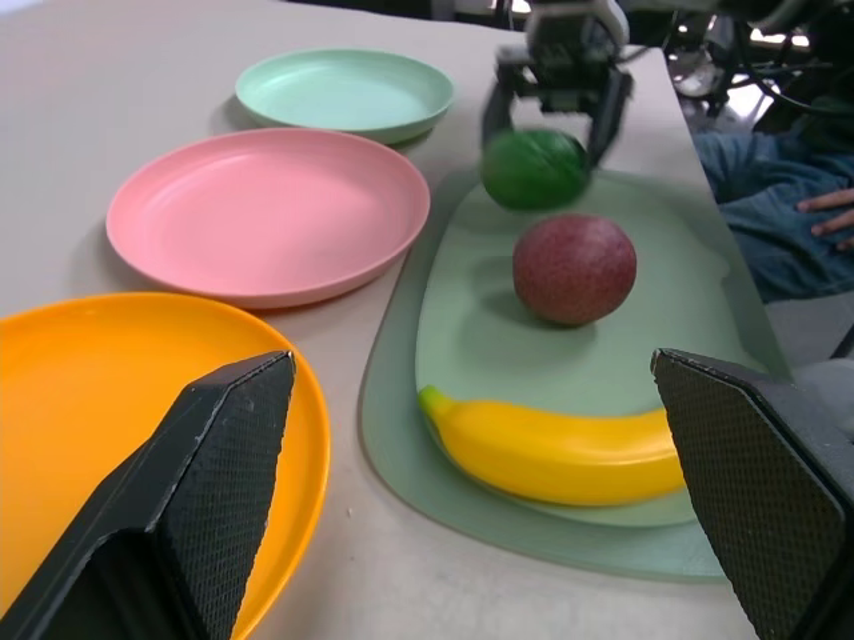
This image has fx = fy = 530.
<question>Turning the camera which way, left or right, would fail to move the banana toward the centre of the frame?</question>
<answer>Left</answer>
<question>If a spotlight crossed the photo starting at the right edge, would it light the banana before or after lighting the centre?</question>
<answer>Before</answer>
